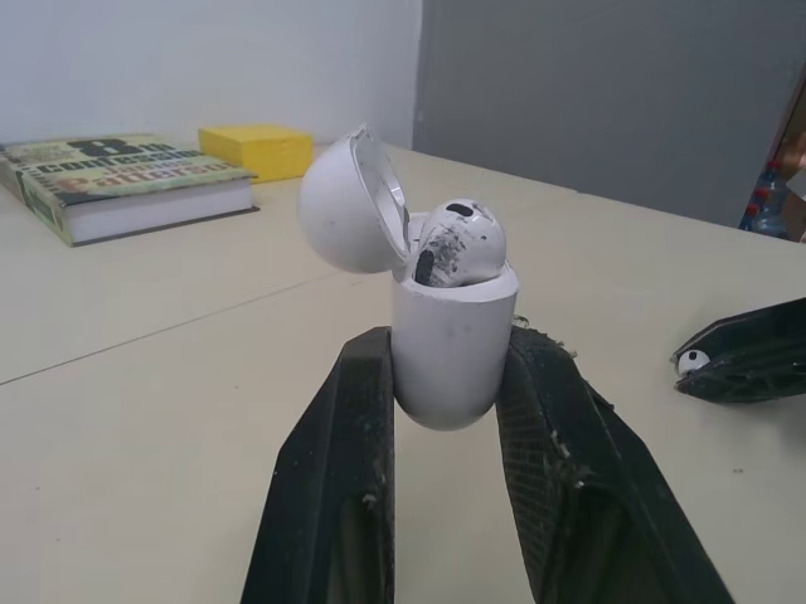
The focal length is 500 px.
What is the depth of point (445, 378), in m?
0.078
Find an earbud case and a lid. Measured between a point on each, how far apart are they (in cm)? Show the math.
Earbud case: pixel (448, 330), depth ≈ 7.4 cm
Lid: pixel (354, 214), depth ≈ 7.1 cm
Offset across the image ≈ 2.2 cm
Depth offset = 7.4 − 7.1 = 0.3 cm
Distance = √(offset across the image² + depth offset²) = √(2.2² + 0.3²) = 2.2 cm
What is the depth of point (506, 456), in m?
0.079
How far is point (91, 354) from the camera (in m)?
0.251
